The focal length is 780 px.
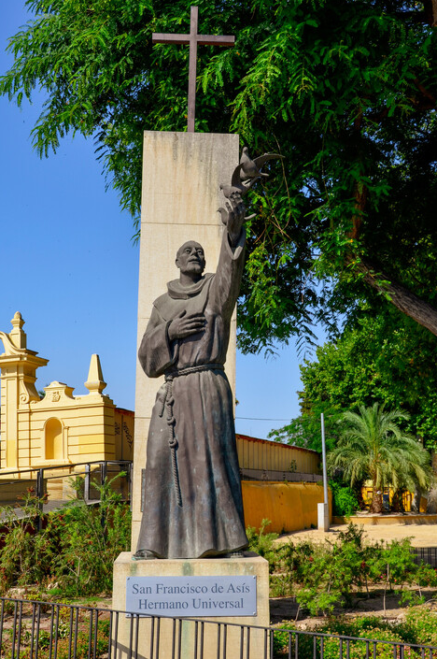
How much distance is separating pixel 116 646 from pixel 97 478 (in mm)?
14120

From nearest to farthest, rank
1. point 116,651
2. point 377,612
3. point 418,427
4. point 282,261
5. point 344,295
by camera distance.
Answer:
point 116,651 → point 377,612 → point 282,261 → point 344,295 → point 418,427

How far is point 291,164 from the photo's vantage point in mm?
12104

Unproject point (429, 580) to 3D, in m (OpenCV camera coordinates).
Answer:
(2.79, 3.32, 10.38)

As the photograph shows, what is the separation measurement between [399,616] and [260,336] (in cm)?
606

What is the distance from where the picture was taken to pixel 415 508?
38.8 metres

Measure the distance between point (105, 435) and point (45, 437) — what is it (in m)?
2.40

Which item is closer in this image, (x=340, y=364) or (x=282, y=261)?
(x=282, y=261)

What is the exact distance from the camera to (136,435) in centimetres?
788

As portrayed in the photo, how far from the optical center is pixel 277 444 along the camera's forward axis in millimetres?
30666

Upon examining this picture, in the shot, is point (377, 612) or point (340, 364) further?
point (340, 364)

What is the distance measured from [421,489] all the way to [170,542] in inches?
1266

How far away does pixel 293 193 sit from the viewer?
1179 centimetres

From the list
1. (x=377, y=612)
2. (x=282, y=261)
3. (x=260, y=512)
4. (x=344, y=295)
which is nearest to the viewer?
(x=377, y=612)

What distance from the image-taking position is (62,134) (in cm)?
1336

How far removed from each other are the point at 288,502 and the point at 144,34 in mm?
18396

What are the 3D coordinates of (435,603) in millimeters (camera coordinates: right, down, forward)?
(2660, 3353, 9598)

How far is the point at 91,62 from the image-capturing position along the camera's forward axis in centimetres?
1220

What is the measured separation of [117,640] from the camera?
19.3 feet

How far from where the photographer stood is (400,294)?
1149 centimetres

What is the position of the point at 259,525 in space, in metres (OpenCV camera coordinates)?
(1.15, 5.57, 22.21)

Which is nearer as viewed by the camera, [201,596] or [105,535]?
[201,596]

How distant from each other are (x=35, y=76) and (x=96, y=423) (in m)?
12.4
